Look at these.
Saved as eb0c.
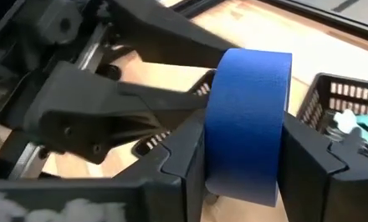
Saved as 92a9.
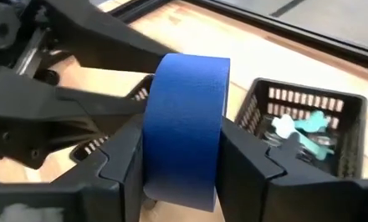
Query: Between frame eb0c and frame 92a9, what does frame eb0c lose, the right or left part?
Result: Right.
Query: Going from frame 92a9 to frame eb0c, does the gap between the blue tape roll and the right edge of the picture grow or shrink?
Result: Shrink.
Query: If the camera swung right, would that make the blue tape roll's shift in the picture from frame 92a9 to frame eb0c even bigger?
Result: No.
